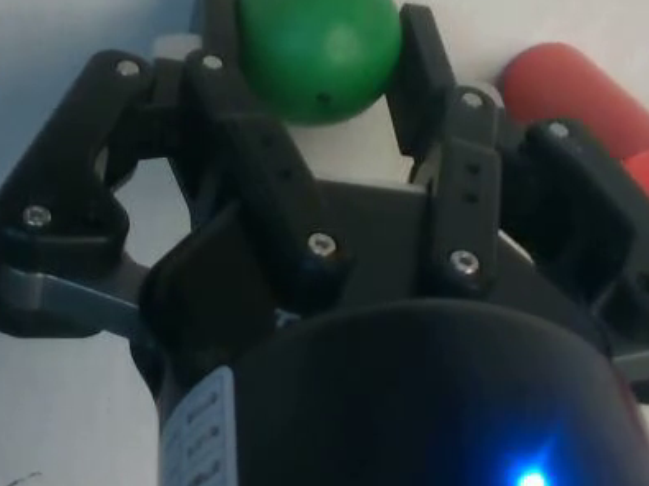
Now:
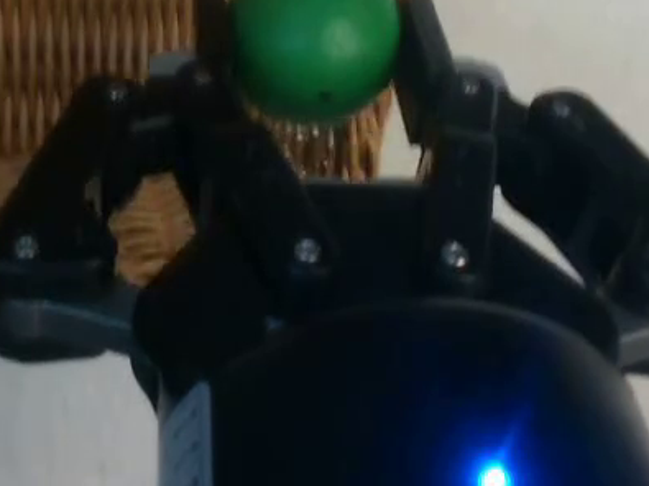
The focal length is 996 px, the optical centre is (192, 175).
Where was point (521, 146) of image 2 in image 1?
moved
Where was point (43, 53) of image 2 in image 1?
out of view
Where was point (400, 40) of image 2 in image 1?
moved
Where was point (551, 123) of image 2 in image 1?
moved
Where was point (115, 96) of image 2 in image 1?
moved
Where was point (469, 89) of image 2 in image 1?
moved
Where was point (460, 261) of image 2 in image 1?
moved
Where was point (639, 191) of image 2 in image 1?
moved
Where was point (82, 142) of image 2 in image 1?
moved
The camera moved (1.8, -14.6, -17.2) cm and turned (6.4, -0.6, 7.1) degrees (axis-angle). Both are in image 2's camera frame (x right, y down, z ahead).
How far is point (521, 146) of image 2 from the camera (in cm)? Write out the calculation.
In image 1: it moved, so can't triangulate
Depth ~ 18.8 cm
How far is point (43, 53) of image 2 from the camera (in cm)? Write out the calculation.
In image 1: out of view, so can't triangulate
Depth ~ 33.9 cm
